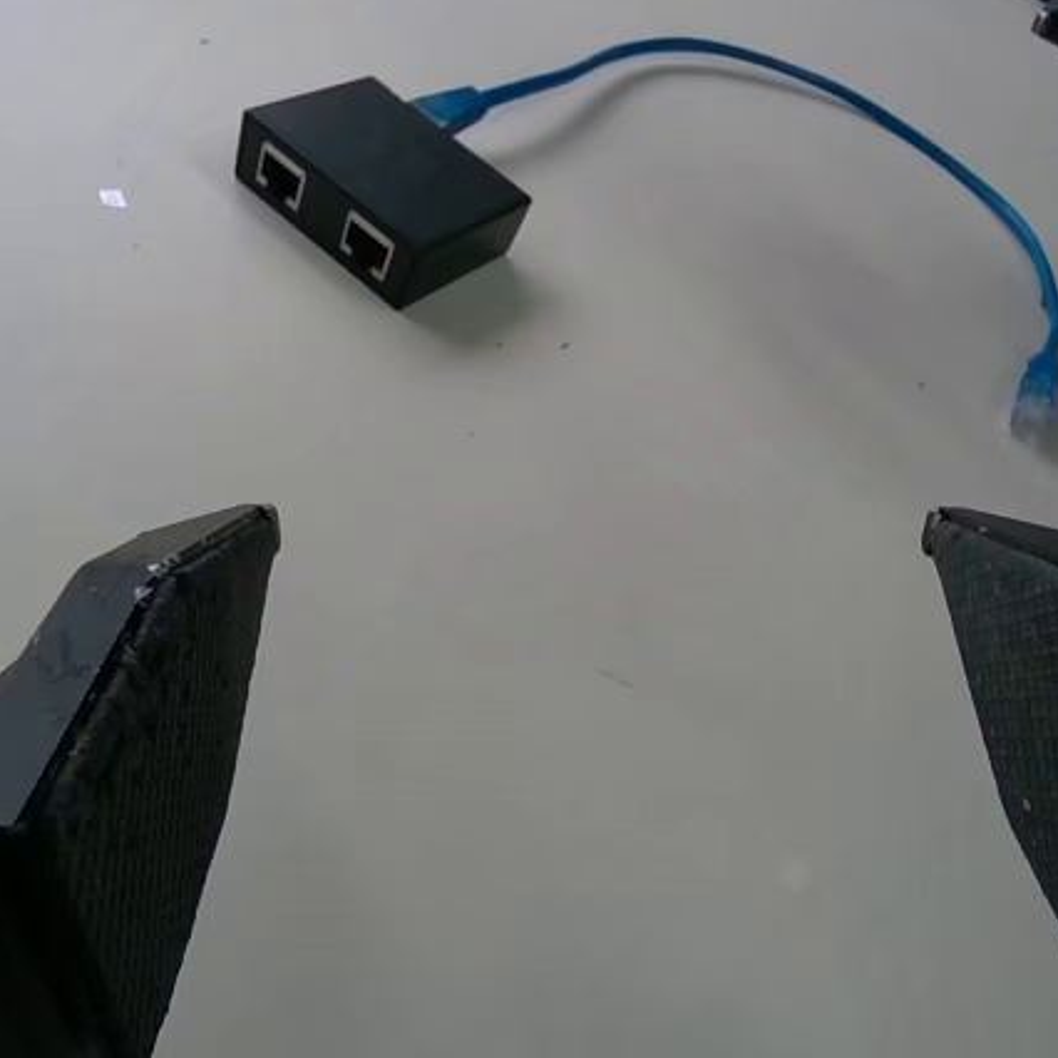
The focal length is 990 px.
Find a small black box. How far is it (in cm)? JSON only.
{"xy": [373, 182], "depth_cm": 22.1}
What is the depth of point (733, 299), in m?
0.27
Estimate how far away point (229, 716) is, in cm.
8.5
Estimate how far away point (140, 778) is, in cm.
6.7
